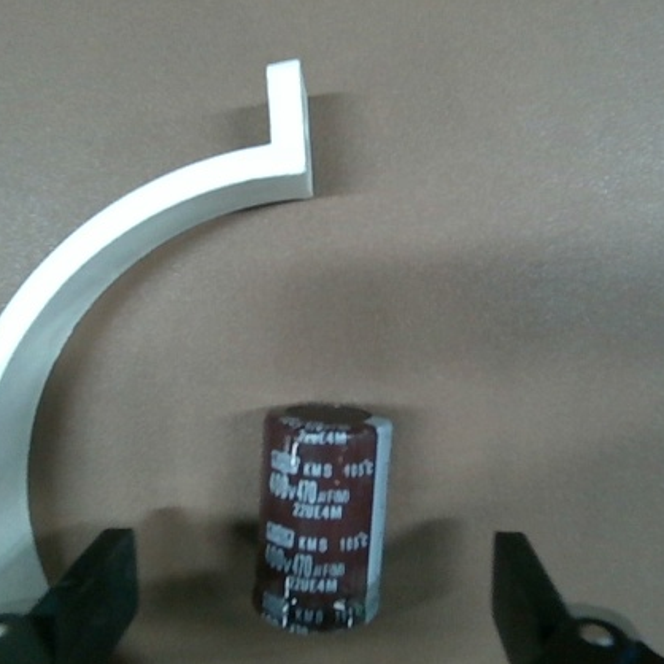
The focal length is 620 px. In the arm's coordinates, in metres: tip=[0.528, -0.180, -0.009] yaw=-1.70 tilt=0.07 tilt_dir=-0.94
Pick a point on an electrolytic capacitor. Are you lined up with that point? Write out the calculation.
Electrolytic capacitor: pixel (326, 518)
Spot straight below the gripper: (314, 566)
Error right in the image ~ 0.004 m
Error up in the image ~ 0.023 m
Image right, in the arm's axes = (cos(yaw), sin(yaw)) = (cos(-1.70), sin(-1.70)) = (-0.129, -0.992)
Image up, in the arm's axes = (-sin(yaw), cos(yaw)) = (0.992, -0.129)
Move = error right * image right + error up * image up = 0.004 * (-0.129, -0.992) + 0.023 * (0.992, -0.129) = (0.022, -0.007) m
New position = tip + move = (0.528, -0.180) + (0.022, -0.007) = (0.550, -0.187) m
Length of the move = sqrt(0.022**2 + (-0.007)**2) = 0.023 m
Lined up (within 0.02 m)? 0.023 >= 0.02, so no
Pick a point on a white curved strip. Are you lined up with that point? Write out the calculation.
White curved strip: pixel (45, 343)
Spot straight below the gripper: (314, 566)
Error right in the image ~ -0.060 m
Error up in the image ~ 0.062 m
Image right, in the arm's axes = (cos(yaw), sin(yaw)) = (cos(-1.70), sin(-1.70)) = (-0.129, -0.992)
Image up, in the arm's axes = (-sin(yaw), cos(yaw)) = (0.992, -0.129)
Move = error right * image right + error up * image up = -0.060 * (-0.129, -0.992) + 0.062 * (0.992, -0.129) = (0.069, 0.052) m
New position = tip + move = (0.528, -0.180) + (0.069, 0.052) = (0.597, -0.128) m
Length of the move = sqrt(0.069**2 + 0.052**2) = 0.086 m
Lined up (within 0.02 m)? 0.086 >= 0.02, so no
